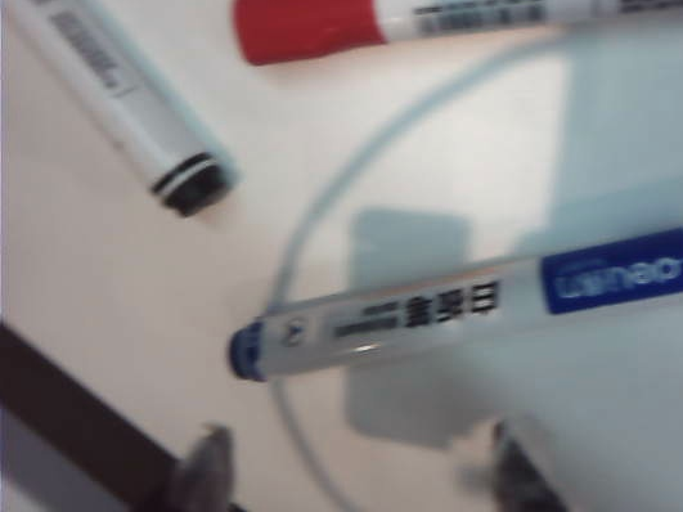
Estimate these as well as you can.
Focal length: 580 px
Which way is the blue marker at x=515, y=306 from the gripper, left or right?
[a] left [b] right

b

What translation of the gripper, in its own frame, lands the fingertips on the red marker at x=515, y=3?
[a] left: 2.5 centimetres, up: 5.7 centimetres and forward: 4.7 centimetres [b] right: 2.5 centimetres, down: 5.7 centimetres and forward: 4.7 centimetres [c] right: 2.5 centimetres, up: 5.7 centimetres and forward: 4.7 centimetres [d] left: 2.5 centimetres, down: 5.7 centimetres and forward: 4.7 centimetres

c

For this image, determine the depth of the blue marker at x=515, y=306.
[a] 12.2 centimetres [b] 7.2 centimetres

a

